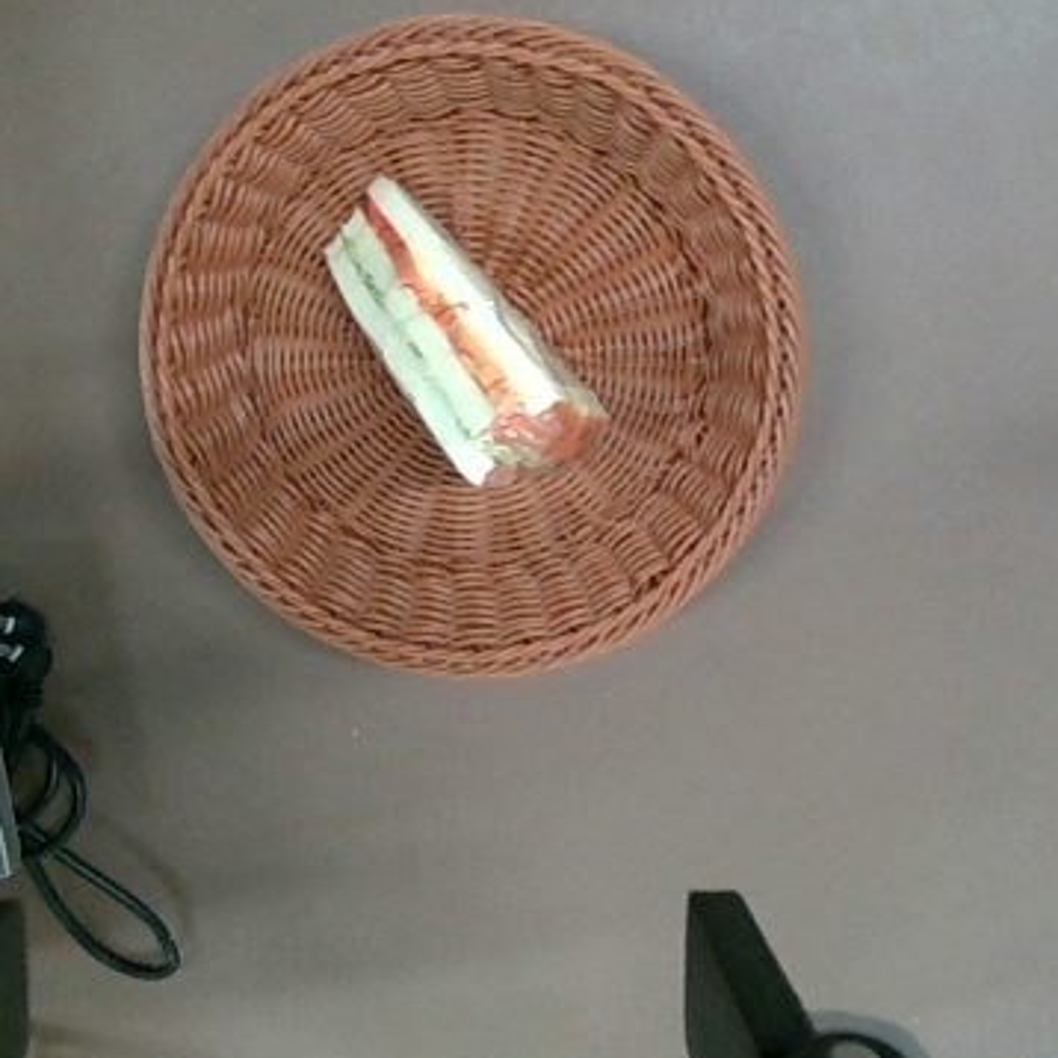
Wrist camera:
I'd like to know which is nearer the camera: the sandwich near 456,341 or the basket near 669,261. The sandwich.
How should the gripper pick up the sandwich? Grip it gently across its narrow width so the soft bread and filling aren't squashed.
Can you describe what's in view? A sandwich lies in a round brown wicker basket on a grey-brown surface, with a black cable at the left and dark gripper parts at the bottom edge.
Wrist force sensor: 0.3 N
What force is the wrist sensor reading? The wrist force sensor reads 0.3 N.
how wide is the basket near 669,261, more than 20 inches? No.
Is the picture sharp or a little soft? A little soft and grainy.
